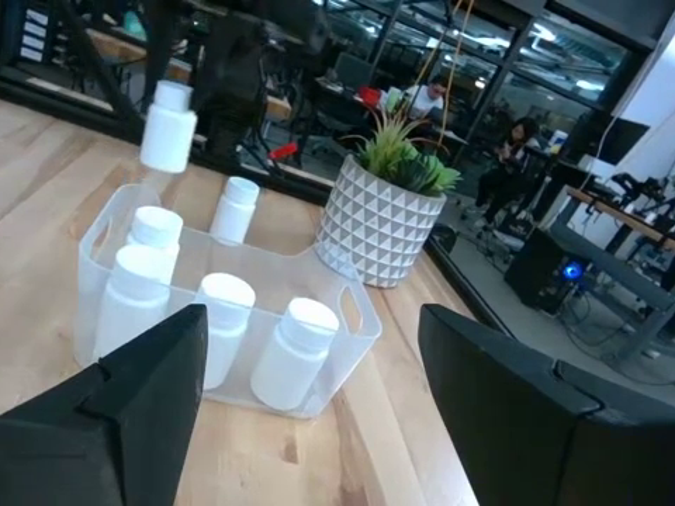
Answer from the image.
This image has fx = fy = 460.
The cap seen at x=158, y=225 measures 2.9 cm across.
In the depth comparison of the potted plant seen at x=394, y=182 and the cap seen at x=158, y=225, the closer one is the cap.
